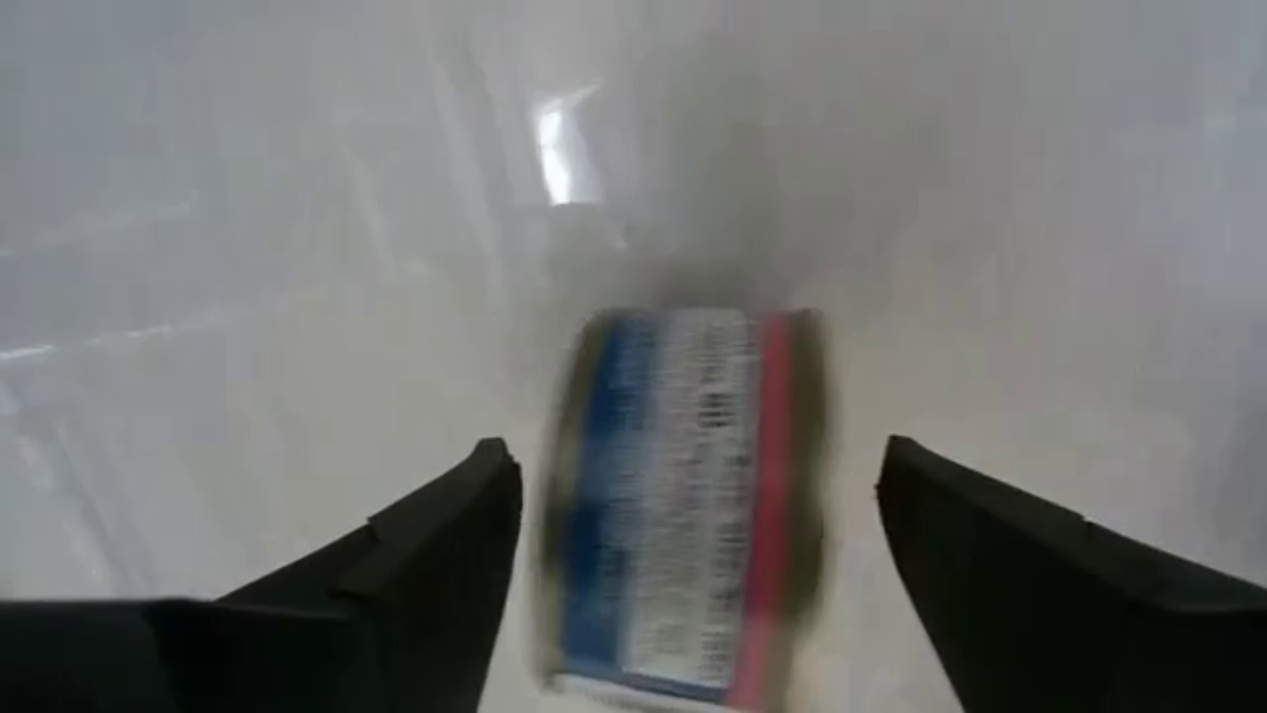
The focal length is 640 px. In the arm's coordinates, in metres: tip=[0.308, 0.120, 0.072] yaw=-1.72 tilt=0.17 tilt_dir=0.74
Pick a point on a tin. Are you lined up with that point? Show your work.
Tin: pixel (682, 506)
Spot straight below the gripper: (698, 474)
Error right in the image ≈ -0.002 m
Error up in the image ≈ -0.003 m
Image right, in the arm's axes = (cos(yaw), sin(yaw)) = (cos(-1.72), sin(-1.72)) = (-0.149, -0.989)
Image up, in the arm's axes = (-sin(yaw), cos(yaw)) = (0.989, -0.149)
Move = error right * image right + error up * image up = -0.002 * (-0.149, -0.989) + (-0.003) * (0.989, -0.149) = (-0.003, 0.002) m
Goal = tip + move = (0.308, 0.120) + (-0.003, 0.002) = (0.305, 0.122) m
Length of the move = sqrt((-0.003)^2 + 0.002^2) = 0.004 m
Lined up (within 0.02 m)? 0.004 < 0.02, so yes
